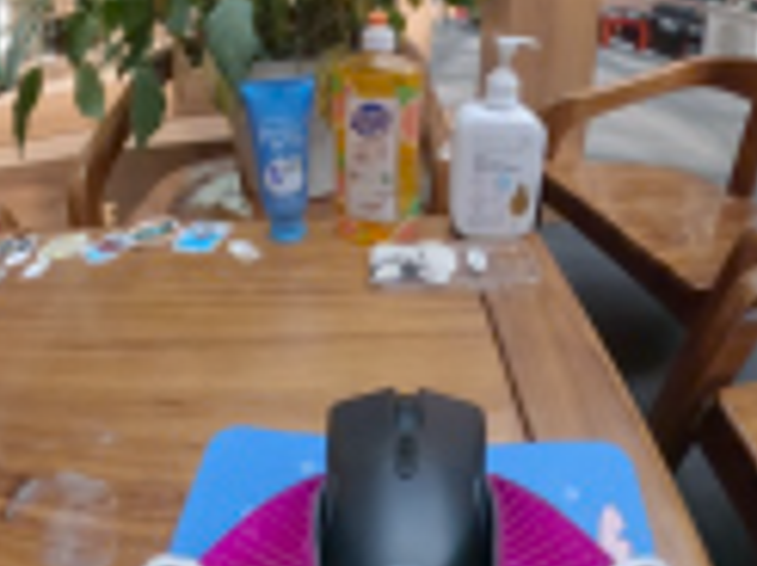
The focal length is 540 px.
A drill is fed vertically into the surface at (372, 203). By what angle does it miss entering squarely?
88 degrees
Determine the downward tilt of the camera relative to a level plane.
33 degrees
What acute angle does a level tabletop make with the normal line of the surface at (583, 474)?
89 degrees
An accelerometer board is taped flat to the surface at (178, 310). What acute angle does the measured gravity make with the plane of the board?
90 degrees
